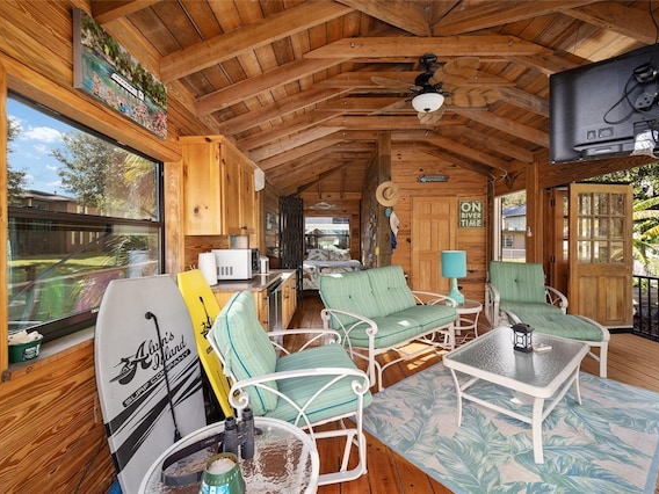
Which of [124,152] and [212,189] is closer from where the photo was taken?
[124,152]

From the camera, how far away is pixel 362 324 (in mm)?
2966

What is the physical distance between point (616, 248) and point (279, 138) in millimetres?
5086

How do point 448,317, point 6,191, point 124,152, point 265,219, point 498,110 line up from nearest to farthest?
point 6,191
point 124,152
point 448,317
point 498,110
point 265,219

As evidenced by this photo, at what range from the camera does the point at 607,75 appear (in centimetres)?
204

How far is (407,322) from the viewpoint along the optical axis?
2984 millimetres

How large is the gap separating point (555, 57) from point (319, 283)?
302cm

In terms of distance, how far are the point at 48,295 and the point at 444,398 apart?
8.80 ft

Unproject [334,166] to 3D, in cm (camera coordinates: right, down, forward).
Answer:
(13, -200, 797)

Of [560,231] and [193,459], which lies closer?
[193,459]

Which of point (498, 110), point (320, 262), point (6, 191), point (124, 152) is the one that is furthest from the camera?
point (320, 262)

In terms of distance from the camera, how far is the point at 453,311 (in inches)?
134

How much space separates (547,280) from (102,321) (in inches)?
219

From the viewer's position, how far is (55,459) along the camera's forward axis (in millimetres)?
1340

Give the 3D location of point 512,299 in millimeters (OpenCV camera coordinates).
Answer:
(2327, 671, 4077)

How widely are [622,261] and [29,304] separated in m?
6.27

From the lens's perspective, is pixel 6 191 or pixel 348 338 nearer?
pixel 6 191

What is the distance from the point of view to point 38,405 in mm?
1261

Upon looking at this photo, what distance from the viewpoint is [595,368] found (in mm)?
3152

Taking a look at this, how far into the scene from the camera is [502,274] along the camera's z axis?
4179mm

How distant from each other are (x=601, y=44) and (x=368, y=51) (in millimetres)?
1948

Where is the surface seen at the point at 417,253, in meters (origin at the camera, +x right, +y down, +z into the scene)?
(1.68, 0.12, 6.14)

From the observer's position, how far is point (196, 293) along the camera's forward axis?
2293 millimetres
